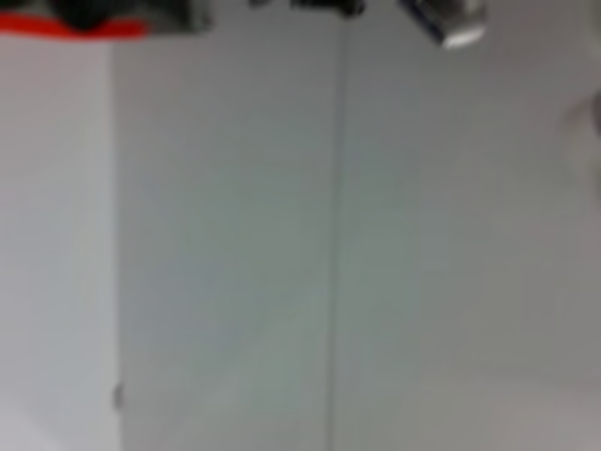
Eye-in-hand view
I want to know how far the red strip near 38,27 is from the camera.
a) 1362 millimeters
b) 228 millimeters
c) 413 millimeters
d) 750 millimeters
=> d
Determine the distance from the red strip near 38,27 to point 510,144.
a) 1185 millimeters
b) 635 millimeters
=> b
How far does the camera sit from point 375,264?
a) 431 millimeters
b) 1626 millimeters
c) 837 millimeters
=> c
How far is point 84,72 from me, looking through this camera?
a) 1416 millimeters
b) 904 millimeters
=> b
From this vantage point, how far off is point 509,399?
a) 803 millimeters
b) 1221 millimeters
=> a
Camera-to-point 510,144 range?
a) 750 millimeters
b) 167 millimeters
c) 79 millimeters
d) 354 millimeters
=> a
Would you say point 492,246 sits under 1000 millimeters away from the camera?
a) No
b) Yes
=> b
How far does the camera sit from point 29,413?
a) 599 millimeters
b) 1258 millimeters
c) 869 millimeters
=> c
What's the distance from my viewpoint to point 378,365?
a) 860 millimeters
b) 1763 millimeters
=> a
